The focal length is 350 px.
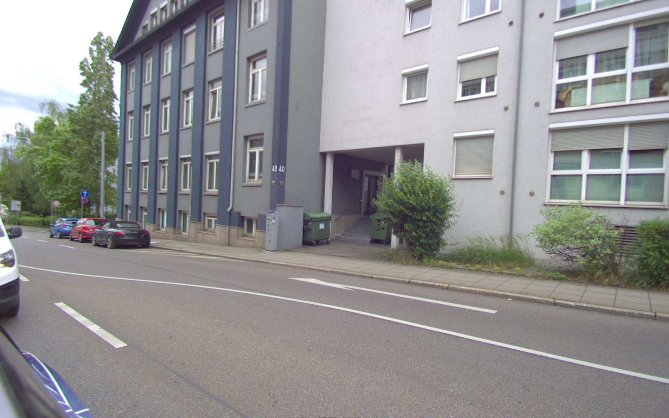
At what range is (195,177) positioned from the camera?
773 inches

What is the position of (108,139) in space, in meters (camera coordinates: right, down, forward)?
(-22.94, -6.91, 36.10)

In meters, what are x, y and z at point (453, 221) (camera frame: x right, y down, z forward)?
(4.49, 0.46, 12.54)

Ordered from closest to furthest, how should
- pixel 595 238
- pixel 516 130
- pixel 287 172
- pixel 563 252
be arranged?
pixel 595 238, pixel 563 252, pixel 516 130, pixel 287 172

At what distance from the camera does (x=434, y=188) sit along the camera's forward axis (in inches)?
405

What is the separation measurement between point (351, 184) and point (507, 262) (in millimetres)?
10443

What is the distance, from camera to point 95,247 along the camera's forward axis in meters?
17.7

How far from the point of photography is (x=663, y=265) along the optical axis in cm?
706

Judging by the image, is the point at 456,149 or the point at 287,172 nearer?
the point at 456,149

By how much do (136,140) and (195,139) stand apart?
28.4 feet

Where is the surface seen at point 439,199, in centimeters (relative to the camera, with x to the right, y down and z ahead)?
(332, -24, 1048)

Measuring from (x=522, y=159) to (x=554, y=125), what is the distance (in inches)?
49.3

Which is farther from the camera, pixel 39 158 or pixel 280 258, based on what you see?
pixel 39 158

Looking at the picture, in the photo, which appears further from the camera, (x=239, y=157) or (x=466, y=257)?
(x=239, y=157)

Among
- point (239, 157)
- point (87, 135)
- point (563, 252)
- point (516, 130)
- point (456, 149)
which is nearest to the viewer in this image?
point (563, 252)

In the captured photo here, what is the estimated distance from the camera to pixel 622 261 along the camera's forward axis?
7938 millimetres

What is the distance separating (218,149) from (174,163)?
4.58 meters

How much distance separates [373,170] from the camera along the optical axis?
2060 centimetres

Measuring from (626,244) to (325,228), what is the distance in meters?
10.4

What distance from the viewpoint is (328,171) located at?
55.3ft

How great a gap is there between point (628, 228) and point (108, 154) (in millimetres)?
42070

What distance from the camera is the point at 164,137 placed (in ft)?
74.4

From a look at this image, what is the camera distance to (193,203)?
19.6m
